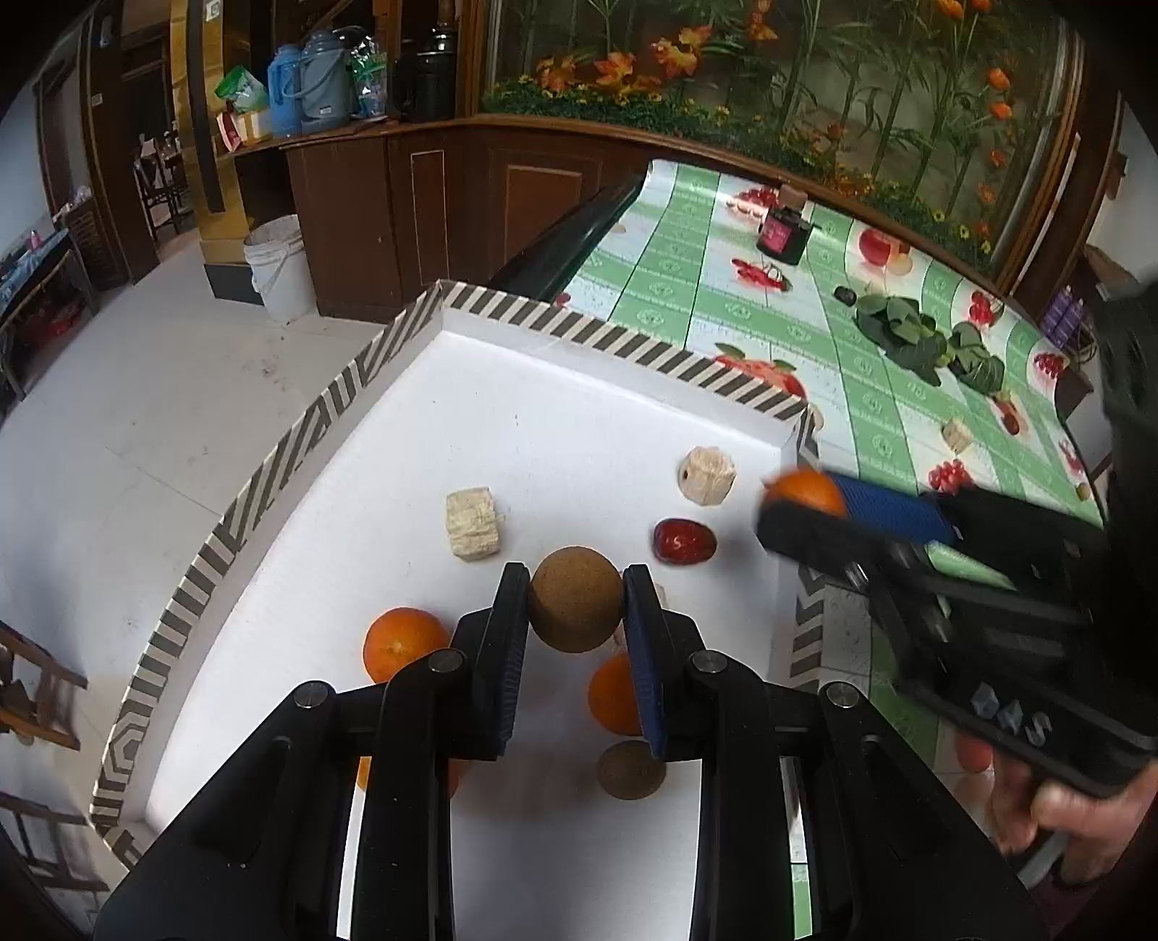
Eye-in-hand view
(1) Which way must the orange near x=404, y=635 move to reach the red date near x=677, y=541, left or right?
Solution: right
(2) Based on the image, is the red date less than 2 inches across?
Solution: Yes
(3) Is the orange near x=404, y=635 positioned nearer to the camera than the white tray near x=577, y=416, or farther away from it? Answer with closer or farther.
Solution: closer
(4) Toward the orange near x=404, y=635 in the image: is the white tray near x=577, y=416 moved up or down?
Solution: down
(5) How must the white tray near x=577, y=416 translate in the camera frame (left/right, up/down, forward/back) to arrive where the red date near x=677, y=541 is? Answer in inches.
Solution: right: 1.6; down: 2.3; back: 2.1
